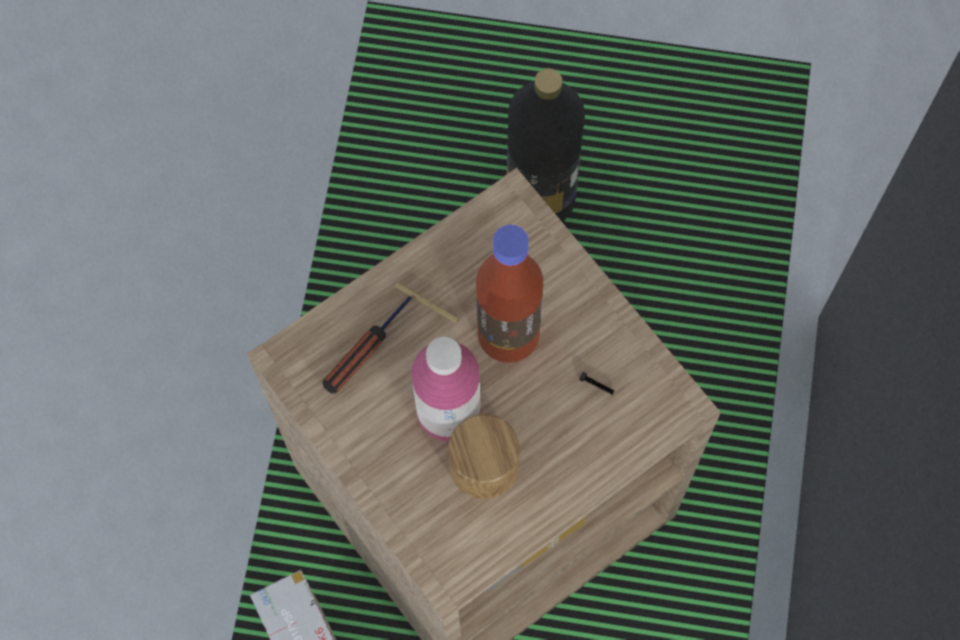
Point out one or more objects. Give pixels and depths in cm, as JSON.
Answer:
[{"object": "cylinder", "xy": [484, 456], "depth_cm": 151.2}]

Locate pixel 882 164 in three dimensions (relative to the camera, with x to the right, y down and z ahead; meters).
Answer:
(0.759, -0.293, 3.163)

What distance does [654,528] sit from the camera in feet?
6.464

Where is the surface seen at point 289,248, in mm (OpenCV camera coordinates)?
(-354, -133, 3115)

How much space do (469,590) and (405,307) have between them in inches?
11.15

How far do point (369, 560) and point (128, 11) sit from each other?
1.744 m

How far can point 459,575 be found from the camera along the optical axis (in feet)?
5.049

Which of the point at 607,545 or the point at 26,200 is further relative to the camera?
the point at 26,200

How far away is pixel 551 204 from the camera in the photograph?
2.052m

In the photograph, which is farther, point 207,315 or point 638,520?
point 207,315

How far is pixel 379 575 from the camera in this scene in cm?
189.9

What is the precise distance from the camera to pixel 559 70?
7.205 feet

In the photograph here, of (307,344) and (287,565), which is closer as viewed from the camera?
(307,344)

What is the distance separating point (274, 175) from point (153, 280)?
11.87 inches

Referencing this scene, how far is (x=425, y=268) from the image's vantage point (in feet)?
5.389

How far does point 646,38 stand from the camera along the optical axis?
10.691ft

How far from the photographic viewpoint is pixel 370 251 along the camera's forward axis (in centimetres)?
211.1

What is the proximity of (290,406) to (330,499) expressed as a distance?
266mm
